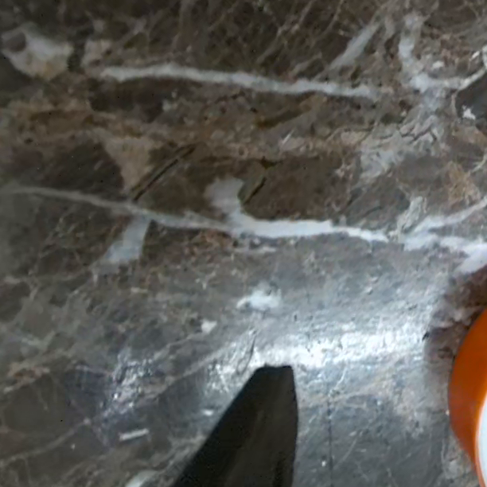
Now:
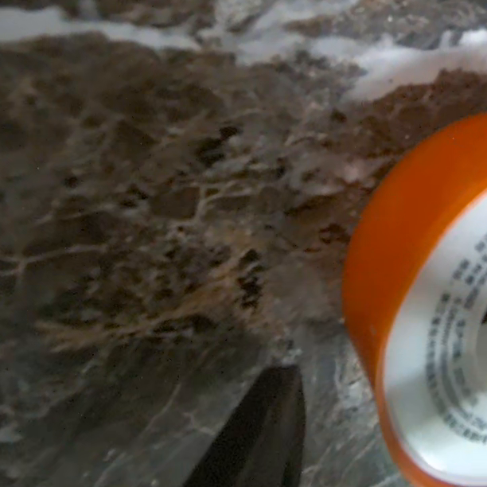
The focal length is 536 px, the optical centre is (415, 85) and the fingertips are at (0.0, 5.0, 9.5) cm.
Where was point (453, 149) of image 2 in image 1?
out of view
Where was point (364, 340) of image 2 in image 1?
[466, 417]
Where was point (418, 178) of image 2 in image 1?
out of view
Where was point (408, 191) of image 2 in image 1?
out of view
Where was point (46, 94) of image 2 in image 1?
[319, 261]
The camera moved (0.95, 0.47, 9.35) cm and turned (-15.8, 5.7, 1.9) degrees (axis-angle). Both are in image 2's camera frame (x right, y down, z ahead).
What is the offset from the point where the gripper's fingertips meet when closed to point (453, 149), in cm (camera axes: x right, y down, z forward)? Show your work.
Match in image 1: out of view, so can't triangulate
Depth by eye ≈ 10.2 cm
Right of the camera = (x - centre x) × depth / focal length = (453 - 415) × 10.2 / 536 = 0.7 cm
Down from the camera = (y - centre y) × depth / focal length = (149 - 85) × 10.2 / 536 = 1.2 cm
Offset = (right, down, depth) - fingertips = (0.7, 1.2, 10.2) - (0.0, 5.0, 9.5) = (0.7, -3.8, 0.7) cm
Between the fingers? no
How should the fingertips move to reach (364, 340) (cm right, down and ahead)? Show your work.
Match in image 1: (466, 417)
Lens distortion: small, but non-square pixels can throw off triangulation
Depth by eye ≈ 9.7 cm
Right of the camera ≈ -0.9 cm
Down from the camera ≈ 4.3 cm
Offset = (right, down, depth) - fingertips = (-0.9, 4.3, 9.7) - (0.0, 5.0, 9.5) = (-0.9, -0.7, 0.2) cm
Between the fingers? yes
